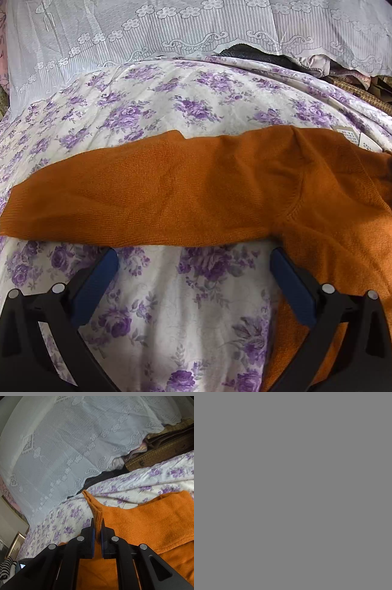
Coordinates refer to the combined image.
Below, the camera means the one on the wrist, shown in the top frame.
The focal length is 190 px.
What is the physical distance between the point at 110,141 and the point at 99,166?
0.050 meters

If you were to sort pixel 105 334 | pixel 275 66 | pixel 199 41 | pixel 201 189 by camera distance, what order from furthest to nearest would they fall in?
pixel 199 41, pixel 275 66, pixel 201 189, pixel 105 334

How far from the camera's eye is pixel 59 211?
117 mm

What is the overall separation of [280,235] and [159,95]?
9.00 inches

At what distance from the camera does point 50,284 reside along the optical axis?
0.086m

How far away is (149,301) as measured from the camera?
91 mm

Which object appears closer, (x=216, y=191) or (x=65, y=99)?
(x=216, y=191)

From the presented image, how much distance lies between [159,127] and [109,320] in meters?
0.176

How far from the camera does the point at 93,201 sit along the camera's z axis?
0.122 metres

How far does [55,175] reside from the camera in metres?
0.146

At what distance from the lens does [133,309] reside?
86 millimetres

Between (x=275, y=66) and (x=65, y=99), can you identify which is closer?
(x=275, y=66)

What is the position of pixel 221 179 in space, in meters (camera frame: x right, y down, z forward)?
(0.020, -0.013, 0.148)

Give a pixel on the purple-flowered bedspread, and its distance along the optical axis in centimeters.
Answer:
[196,99], 22.1 centimeters

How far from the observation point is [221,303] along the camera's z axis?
0.094 meters

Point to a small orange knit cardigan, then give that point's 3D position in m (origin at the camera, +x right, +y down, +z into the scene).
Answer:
(332, 211), at (0.105, 0.012, 0.115)

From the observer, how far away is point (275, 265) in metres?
0.097

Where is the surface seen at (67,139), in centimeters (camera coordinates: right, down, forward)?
(-17.1, -7.6, 19.7)

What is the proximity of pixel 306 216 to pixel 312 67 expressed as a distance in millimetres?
473
